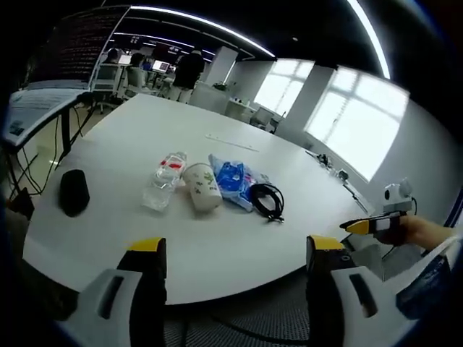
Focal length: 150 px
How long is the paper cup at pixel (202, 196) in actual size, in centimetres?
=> 9.8
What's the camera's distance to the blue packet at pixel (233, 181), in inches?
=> 15.1
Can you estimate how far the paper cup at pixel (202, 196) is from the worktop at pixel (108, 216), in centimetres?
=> 17.6
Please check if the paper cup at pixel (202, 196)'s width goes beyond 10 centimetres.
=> No
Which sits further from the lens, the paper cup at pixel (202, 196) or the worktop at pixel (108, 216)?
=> paper cup
